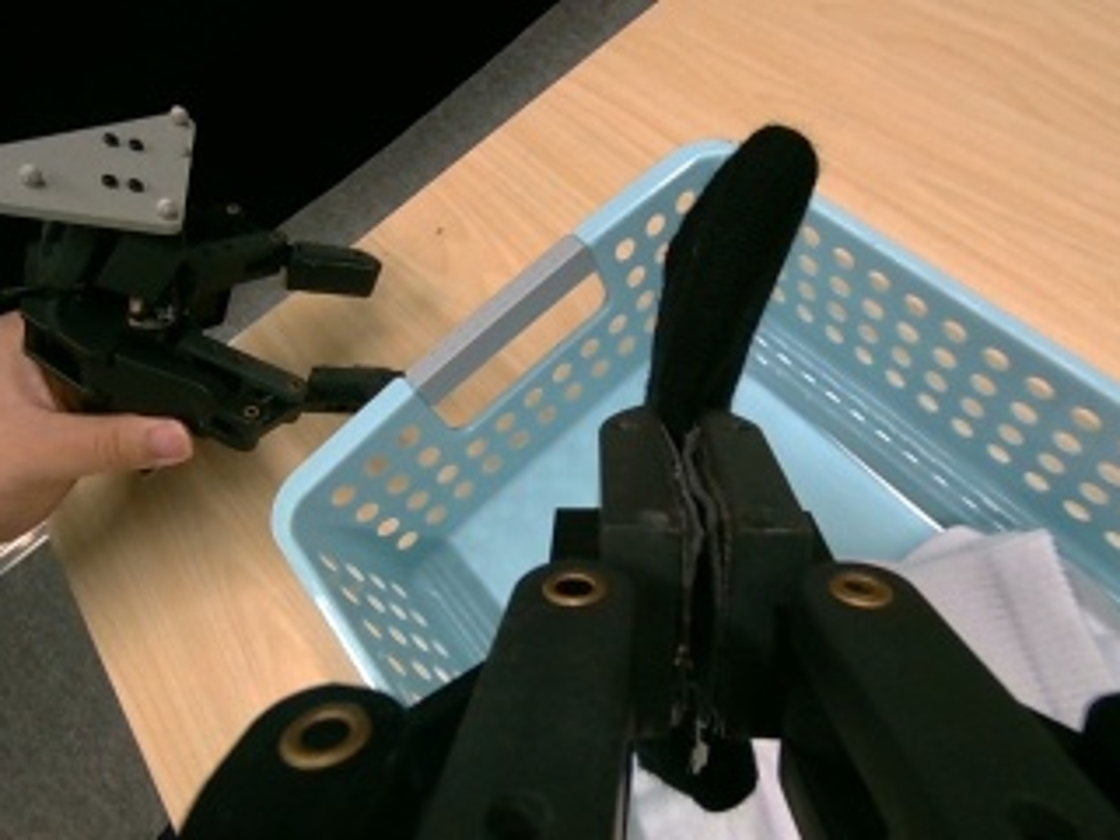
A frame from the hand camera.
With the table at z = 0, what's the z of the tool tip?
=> I'd estimate 18.8cm.
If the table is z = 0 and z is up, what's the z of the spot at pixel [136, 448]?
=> Its height is 7.9cm.
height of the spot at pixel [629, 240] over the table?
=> Its height is 7.2cm.
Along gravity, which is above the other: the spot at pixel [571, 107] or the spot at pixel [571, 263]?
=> The spot at pixel [571, 263] is higher.
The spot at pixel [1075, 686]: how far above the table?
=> Its height is 3.1cm.
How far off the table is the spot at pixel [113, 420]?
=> Its height is 8.5cm.
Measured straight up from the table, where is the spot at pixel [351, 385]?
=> Its height is 4.9cm.
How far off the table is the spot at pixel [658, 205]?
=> Its height is 7.8cm.
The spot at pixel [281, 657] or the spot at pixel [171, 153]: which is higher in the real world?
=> The spot at pixel [171, 153] is higher.
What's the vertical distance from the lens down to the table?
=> It's 29.1cm up.
